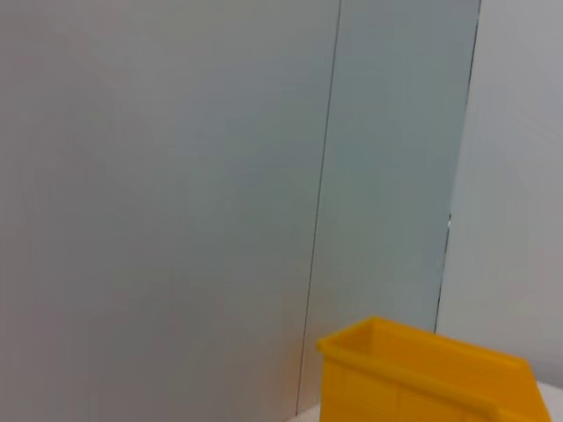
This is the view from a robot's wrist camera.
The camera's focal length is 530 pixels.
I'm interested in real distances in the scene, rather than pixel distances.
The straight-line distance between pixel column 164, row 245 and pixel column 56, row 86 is 16 centimeters.
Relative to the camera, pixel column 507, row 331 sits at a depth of 93 centimeters.
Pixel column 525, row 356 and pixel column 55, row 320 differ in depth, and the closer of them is pixel column 55, row 320.
